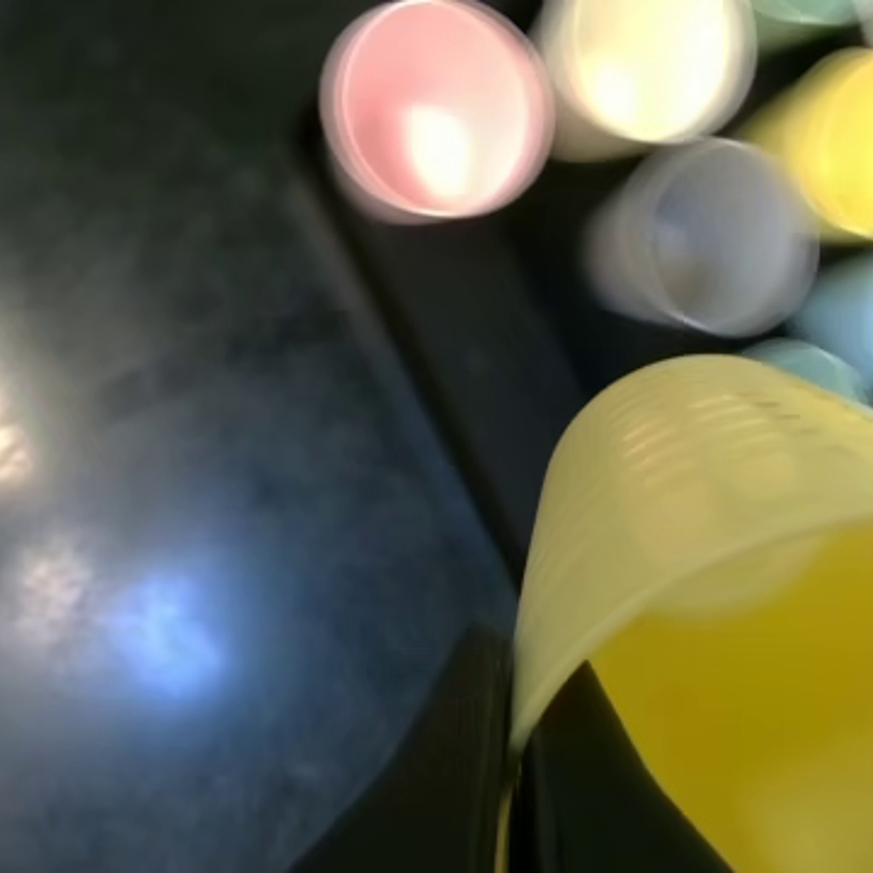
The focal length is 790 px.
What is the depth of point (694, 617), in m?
0.142
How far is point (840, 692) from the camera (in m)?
0.123
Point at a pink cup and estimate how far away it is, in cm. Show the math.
Location: (437, 105)
Edge pixels: (323, 110), (551, 110)
Apparent size = 551 − 323 = 228 px
Real size ≈ 8.2 cm
Depth = focal length × real size ÷ apparent size = 790 × 8.2 ÷ 228 = 28.4 cm
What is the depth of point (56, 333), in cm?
32.6
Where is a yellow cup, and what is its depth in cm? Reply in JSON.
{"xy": [864, 132], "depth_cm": 32.0}
